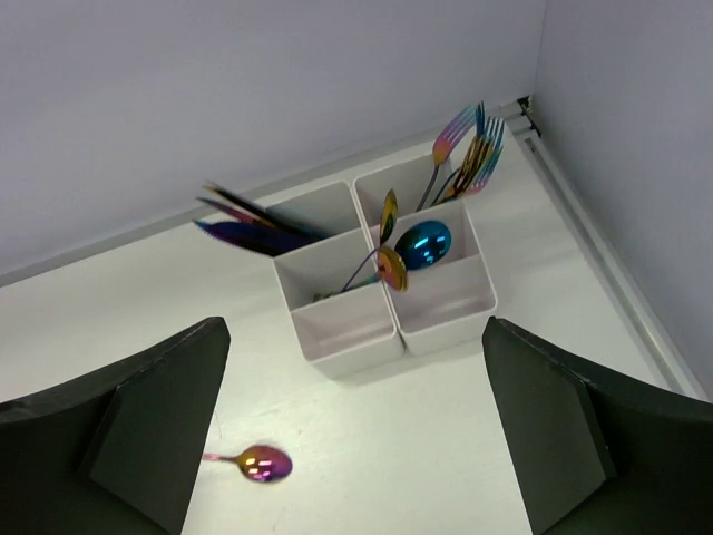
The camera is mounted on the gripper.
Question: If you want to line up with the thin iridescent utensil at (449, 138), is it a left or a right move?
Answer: right

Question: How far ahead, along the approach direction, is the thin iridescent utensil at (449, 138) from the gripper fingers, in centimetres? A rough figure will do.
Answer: 26

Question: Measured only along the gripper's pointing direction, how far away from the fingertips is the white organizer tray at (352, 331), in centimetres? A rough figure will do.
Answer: 18

